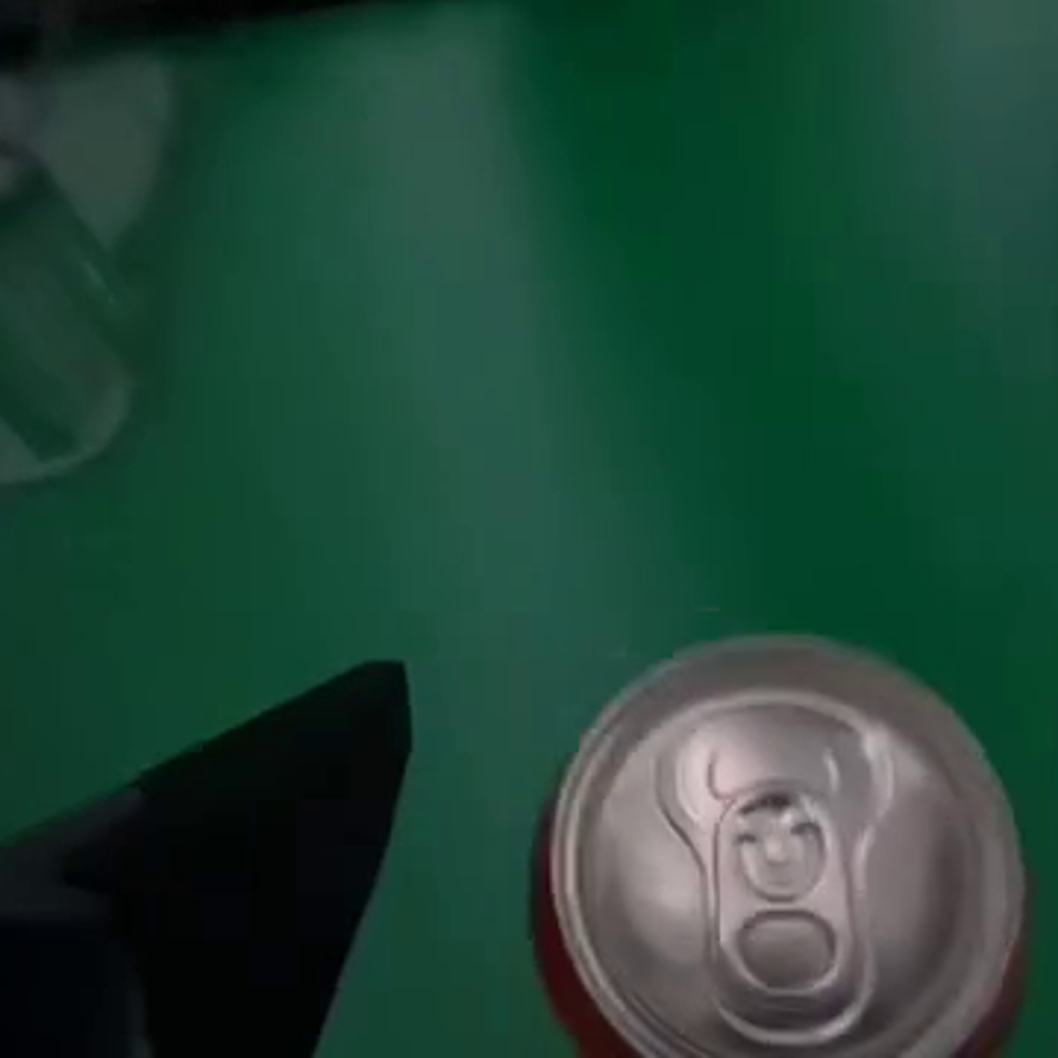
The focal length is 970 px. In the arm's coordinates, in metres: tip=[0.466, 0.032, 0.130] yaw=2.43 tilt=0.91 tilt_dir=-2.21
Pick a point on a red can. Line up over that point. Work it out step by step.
Red can: pixel (780, 847)
Going straight down, the gripper lands at: (729, 716)
Offset right in the picture: about 0.005 m
Offset up in the picture: about -0.015 m
Picture right, in the arm's axes = (cos(yaw), sin(yaw)) = (cos(2.43), sin(2.43)) = (-0.757, 0.653)
Picture up, in the arm's axes = (-sin(yaw), cos(yaw)) = (-0.653, -0.757)
Move = offset right * picture right + offset up * picture up = 0.005 * (-0.757, 0.653) + (-0.015) * (-0.653, -0.757) = (0.006, 0.015) m
Goal = tip + move = (0.466, 0.032) + (0.006, 0.015) = (0.472, 0.047) m
Length of the move = sqrt(0.006^2 + 0.015^2) = 0.016 m
Lined up to begin with (within 0.02 m)? 0.016 < 0.02, so yes
